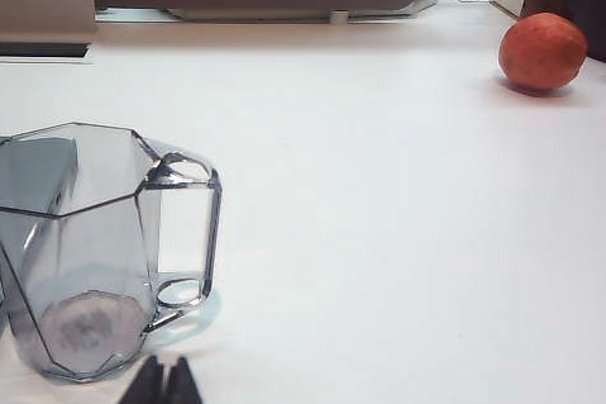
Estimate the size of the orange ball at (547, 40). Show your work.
Real span ≈ 7.5 cm
Edge pixels: (524, 86), (560, 16)
Apparent span = sqrt((560 - 524)^2 + (86 - 16)^2) = 79 px
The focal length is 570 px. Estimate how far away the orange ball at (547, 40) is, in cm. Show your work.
Depth = focal length * real span / apparent span = 570 * 7.5 / 79 = 54.1 cm
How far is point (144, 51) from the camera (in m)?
0.681
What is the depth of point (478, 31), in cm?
78.2
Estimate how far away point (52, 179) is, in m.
0.296
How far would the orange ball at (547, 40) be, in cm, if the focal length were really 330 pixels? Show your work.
Depth = focal length * real span / apparent span = 330 * 7.5 / 79 = 31.3 cm
